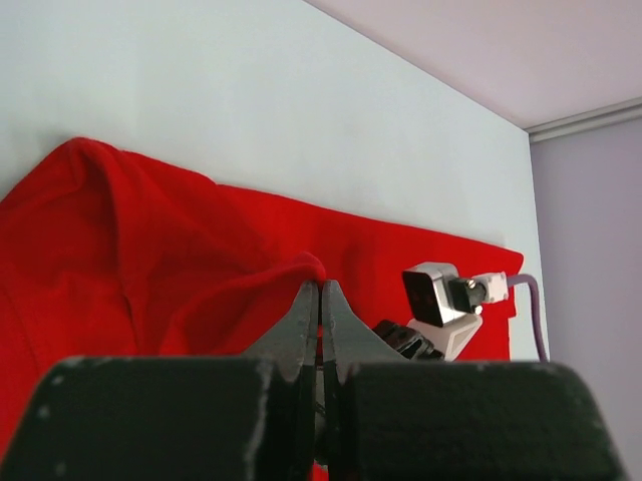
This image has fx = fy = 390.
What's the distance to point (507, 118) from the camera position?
67.9 cm, roughly.
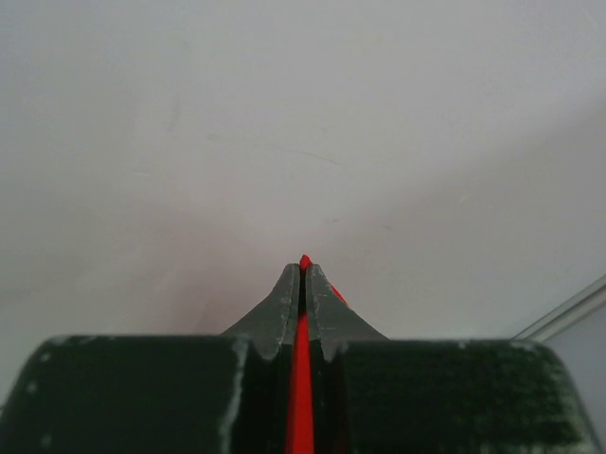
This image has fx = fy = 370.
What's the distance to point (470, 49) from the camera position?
17.3 cm, roughly.
